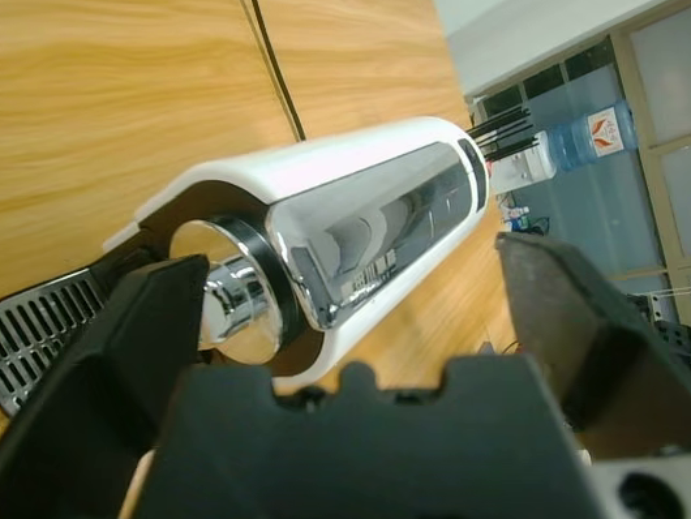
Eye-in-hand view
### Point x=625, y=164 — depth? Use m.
roughly 2.559 meters

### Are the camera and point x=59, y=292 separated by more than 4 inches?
yes

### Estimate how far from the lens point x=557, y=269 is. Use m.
roughly 0.088 meters

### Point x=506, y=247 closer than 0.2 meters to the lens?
yes

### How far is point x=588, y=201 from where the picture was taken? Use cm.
roughly 271.9 centimeters

